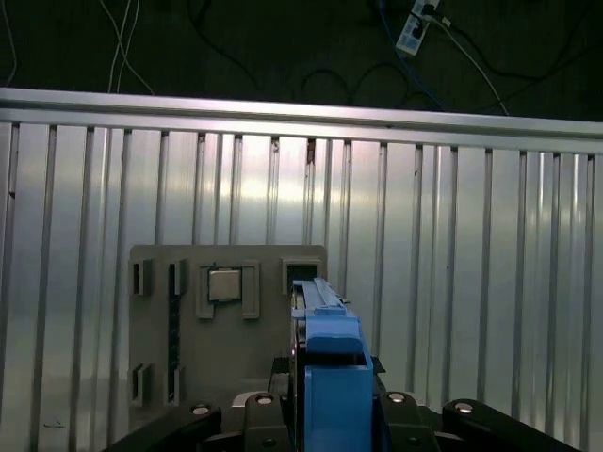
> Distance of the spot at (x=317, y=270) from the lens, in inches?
15.2
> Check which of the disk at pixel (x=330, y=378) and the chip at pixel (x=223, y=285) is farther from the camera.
chip
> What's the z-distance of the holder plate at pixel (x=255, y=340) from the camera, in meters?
0.394
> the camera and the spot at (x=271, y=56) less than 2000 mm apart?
Yes.
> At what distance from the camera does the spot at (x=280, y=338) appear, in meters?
0.394
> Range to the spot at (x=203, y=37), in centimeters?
124.6
